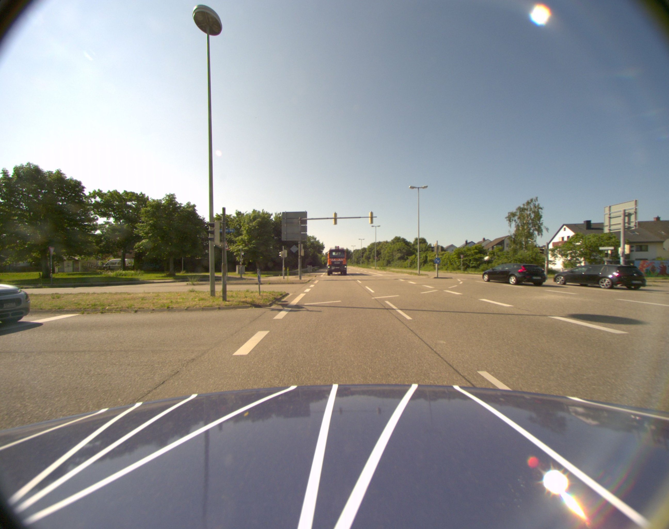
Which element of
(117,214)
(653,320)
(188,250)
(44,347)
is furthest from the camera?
(117,214)

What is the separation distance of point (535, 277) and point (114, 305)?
20.8 meters

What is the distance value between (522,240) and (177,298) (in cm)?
5093

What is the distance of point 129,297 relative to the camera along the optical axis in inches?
446

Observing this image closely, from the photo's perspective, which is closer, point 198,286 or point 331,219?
point 198,286

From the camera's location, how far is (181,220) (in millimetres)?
27812

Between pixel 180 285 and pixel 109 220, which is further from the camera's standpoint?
pixel 109 220

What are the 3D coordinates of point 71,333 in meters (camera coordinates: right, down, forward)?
(-6.74, 1.68, 6.00)

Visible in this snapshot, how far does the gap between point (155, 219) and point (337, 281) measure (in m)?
23.0

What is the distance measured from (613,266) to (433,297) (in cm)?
3835

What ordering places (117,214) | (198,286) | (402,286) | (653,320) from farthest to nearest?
1. (117,214)
2. (198,286)
3. (402,286)
4. (653,320)

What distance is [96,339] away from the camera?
5480 millimetres

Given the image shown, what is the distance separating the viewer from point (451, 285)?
15.6 meters

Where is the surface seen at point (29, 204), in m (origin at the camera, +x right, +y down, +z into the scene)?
(-29.56, -5.97, 22.65)

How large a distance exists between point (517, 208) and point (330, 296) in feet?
146

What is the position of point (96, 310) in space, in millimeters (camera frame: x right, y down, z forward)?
(-8248, 1481, 8113)

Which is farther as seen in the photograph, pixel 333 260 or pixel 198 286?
pixel 333 260

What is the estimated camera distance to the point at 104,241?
133 feet

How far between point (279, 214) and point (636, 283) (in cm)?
4776

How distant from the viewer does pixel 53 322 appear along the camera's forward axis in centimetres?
705

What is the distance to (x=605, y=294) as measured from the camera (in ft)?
37.5

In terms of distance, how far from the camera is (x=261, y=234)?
117ft

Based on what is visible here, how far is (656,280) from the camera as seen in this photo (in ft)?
39.2
